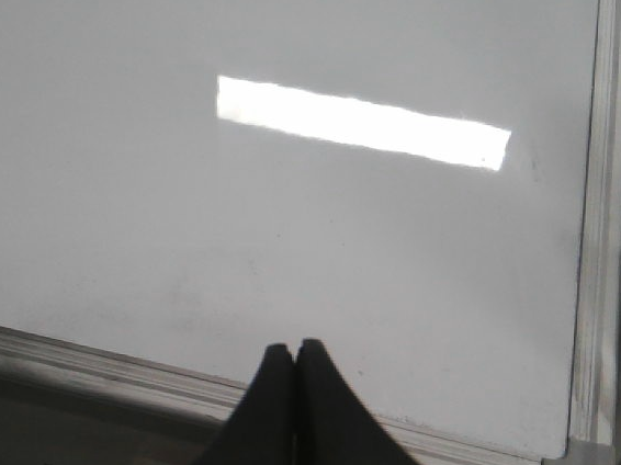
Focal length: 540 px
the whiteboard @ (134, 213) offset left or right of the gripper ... Left by 3.0 inches.
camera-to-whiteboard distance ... 10.2 inches.
